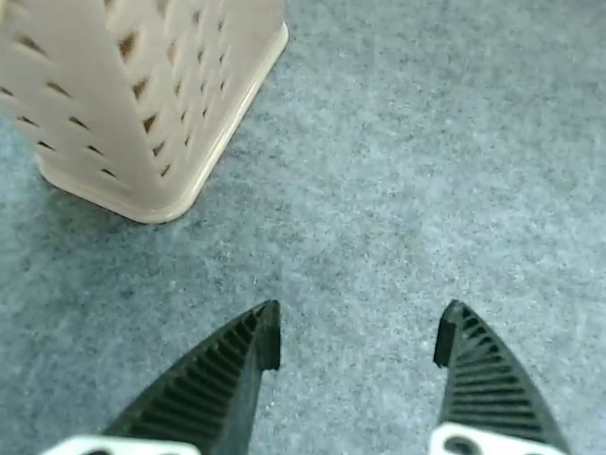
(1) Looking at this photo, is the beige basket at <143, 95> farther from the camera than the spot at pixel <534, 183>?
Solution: no
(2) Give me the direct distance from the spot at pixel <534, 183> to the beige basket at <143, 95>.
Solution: 19.5 cm or so.
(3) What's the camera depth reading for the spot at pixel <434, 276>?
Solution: Approximately 19.7 cm.
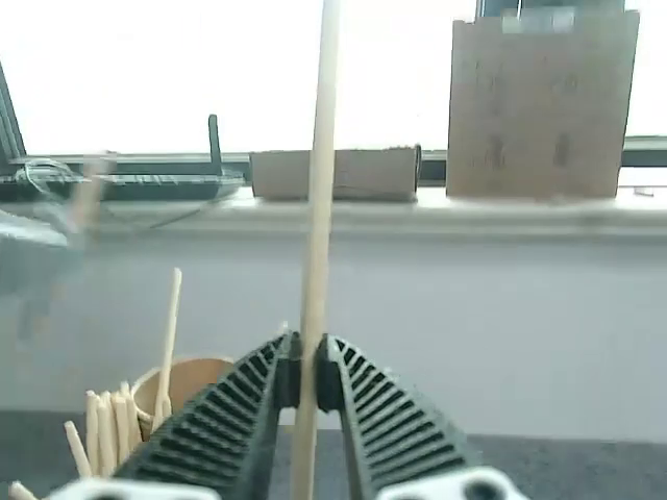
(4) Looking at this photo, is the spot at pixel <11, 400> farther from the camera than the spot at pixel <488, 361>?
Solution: yes
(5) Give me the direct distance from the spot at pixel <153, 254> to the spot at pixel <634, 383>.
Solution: 58.8 cm or so.
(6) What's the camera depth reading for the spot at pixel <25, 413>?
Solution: Approximately 60.5 cm.
